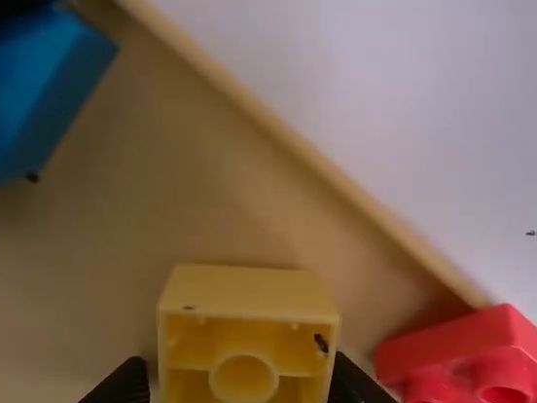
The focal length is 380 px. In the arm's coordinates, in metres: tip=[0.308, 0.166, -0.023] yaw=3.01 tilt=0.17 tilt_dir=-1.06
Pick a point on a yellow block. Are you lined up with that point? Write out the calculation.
Yellow block: pixel (245, 291)
Spot straight below the gripper: (235, 375)
Gap right in the picture ≈ 0.003 m
Gap up in the picture ≈ 0.029 m
Picture right, in the arm's axes = (cos(yaw), sin(yaw)) = (cos(3.01), sin(3.01)) = (-0.991, 0.131)
Picture up, in the arm's axes = (-sin(yaw), cos(yaw)) = (-0.131, -0.991)
Move = gap right * picture right + gap up * picture up = 0.003 * (-0.991, 0.131) + 0.029 * (-0.131, -0.991) = (-0.007, -0.028) m
Target = tip + move = (0.308, 0.166) + (-0.007, -0.028) = (0.301, 0.138) m
Distance to move = sqrt((-0.007)^2 + (-0.028)^2) = 0.029 m
Lined up (within 0.02 m)? 0.029 >= 0.02, so no
